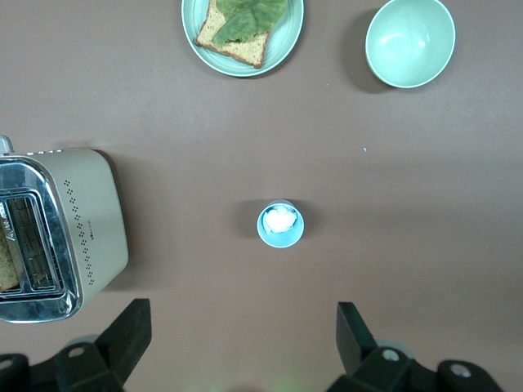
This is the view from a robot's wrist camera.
(1) What is the distance that the fingertips are from the bright sky-blue plastic cup located at (279,240) (centimetres)? Leave out the unit.
Solution: 38.6
